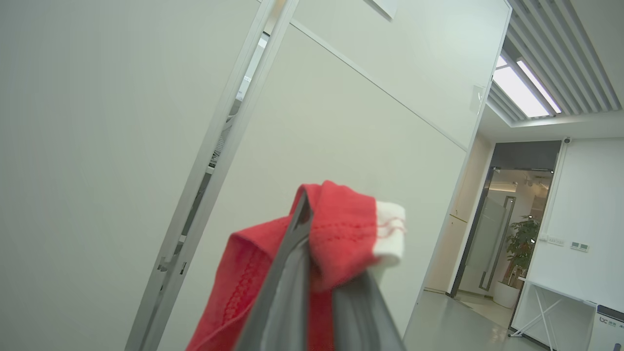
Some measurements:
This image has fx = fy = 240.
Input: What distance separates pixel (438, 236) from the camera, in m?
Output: Roughly 1.058m.
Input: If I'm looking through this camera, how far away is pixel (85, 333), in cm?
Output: Close to 54.9cm.
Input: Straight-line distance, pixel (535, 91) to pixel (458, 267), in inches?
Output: 94.2in or so.
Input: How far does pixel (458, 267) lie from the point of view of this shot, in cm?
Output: Approximately 334.5cm.
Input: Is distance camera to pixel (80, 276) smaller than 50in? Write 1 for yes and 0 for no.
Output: 1
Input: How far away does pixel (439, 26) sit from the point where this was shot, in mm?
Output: That's 1029mm.
